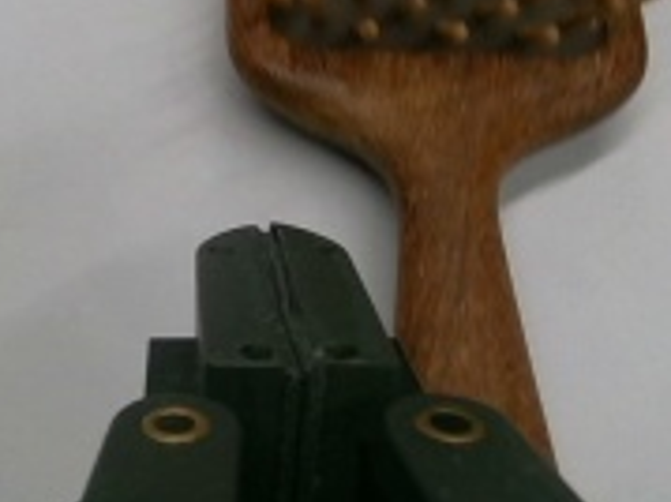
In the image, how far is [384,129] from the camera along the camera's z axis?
15.1 centimetres

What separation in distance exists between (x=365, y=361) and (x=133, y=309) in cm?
7.2

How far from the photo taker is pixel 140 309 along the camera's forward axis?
0.14 meters

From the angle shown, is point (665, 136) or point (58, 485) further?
point (665, 136)

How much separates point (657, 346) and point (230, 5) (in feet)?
0.32

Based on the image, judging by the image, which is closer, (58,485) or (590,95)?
(58,485)

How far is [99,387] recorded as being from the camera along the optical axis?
0.435 ft

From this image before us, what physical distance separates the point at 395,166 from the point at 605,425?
5.4cm

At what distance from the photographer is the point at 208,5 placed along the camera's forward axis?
0.18m

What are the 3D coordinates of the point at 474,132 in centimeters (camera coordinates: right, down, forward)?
(2.4, -2.1, 15.2)

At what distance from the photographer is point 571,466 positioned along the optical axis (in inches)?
5.41

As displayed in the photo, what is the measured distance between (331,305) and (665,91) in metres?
0.12

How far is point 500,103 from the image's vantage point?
15.6cm

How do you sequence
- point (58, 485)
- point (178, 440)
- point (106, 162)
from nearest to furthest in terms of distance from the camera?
point (178, 440) → point (58, 485) → point (106, 162)

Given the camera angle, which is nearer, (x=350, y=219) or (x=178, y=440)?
(x=178, y=440)

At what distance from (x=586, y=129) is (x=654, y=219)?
0.068ft

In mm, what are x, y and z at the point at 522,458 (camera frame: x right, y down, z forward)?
(15, 17, 71)

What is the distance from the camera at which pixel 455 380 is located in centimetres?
10.6

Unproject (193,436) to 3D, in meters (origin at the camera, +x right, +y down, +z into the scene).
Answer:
(-0.012, 0.016, 0.070)

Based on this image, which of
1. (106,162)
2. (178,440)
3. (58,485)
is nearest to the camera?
(178,440)

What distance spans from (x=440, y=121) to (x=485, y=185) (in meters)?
0.01

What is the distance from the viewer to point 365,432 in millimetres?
79

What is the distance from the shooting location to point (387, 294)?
14.8 centimetres
